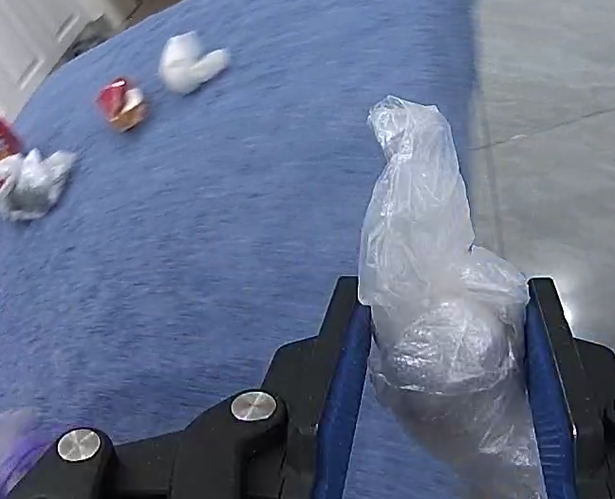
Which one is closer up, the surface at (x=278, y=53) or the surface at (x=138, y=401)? the surface at (x=138, y=401)
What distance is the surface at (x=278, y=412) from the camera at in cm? 8.3 cm
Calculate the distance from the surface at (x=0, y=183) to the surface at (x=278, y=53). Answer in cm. 27.3 cm
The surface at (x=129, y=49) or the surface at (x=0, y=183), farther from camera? the surface at (x=129, y=49)
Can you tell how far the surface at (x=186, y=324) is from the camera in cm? 27.8 cm
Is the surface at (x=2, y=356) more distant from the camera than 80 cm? no
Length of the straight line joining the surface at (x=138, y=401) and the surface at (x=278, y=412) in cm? 20.4 cm
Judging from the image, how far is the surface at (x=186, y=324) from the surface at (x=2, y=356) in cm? 17.9 cm
